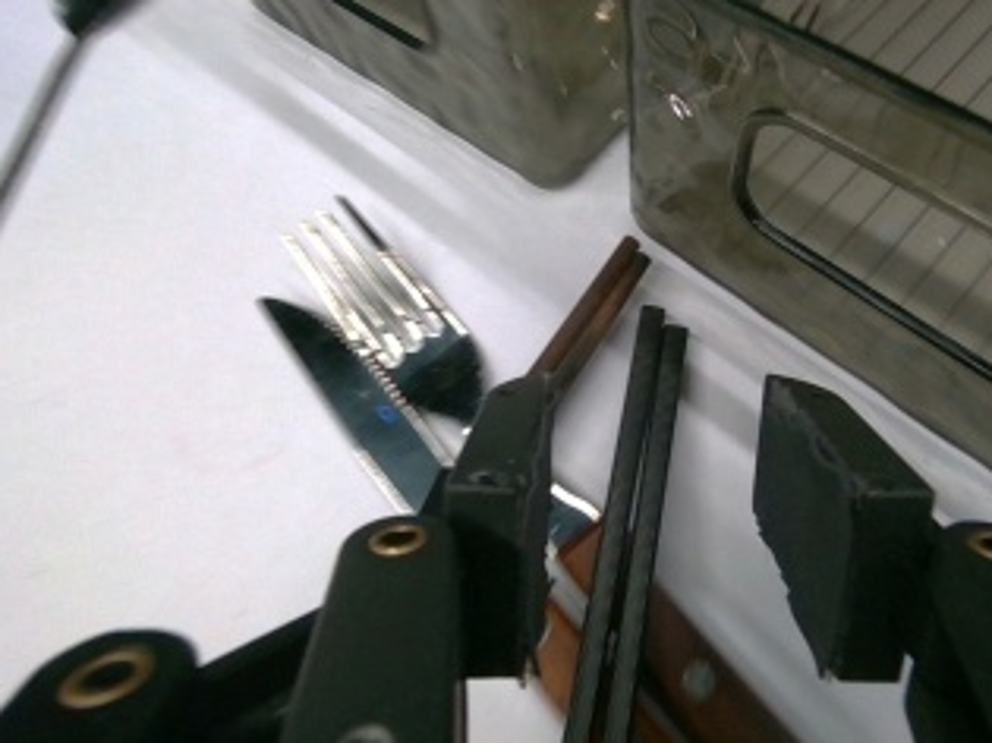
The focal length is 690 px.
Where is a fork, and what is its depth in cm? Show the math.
Location: (401, 325)
Opposite edges: (356, 349), (425, 284)
Size in pixels = √((425 − 356)² + (349 − 284)²) = 95 px
Actual size ≈ 2.5 cm
Distance = focal length × actual size / size in pixels = 690 × 2.5 / 95 = 18.2 cm
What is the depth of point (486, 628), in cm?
7.2
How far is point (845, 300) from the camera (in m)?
0.139
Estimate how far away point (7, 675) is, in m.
0.150
